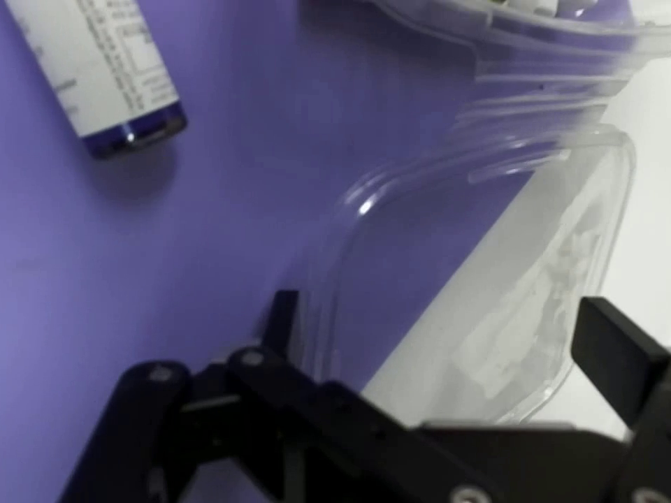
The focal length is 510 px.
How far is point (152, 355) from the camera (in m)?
0.143
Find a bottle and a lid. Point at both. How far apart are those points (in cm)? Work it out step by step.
Bottle: pixel (88, 37), depth ≈ 10.3 cm
Lid: pixel (458, 260), depth ≈ 21.1 cm
Gap across the image ≈ 10.9 cm
Depth gap = 21.1 - 10.3 = 10.8 cm
Total distance = sqrt(gap across the image^2 + depth gap^2) = sqrt(10.9^2 + 10.8^2) = 15.3 cm
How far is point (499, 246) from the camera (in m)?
0.226
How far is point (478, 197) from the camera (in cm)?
21.2
